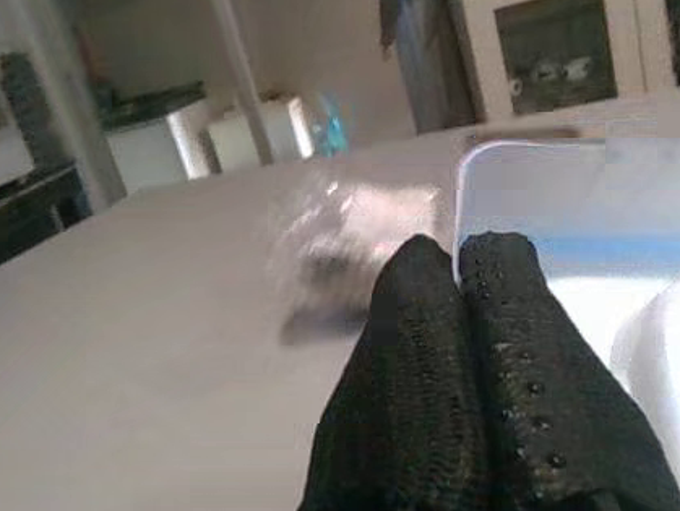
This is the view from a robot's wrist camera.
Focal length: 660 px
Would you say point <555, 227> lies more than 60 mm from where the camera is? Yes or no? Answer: yes
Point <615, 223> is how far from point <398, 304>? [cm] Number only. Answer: 7.3
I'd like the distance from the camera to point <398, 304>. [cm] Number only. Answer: 7.6
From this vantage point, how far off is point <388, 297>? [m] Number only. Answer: 0.079
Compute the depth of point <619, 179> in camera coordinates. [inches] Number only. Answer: 4.8
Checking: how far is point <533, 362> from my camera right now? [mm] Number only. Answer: 64
